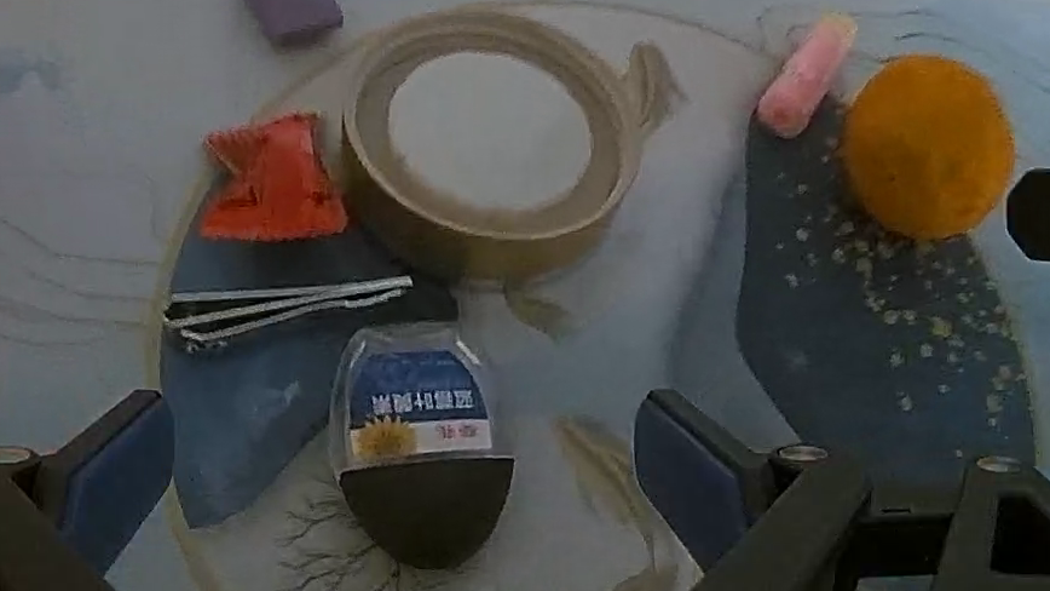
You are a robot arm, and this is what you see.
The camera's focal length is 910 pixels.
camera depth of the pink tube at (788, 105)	26.2 centimetres.
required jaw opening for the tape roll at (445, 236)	7.3 centimetres.
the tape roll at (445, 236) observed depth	20.8 centimetres.
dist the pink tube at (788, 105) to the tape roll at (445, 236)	12.7 centimetres.
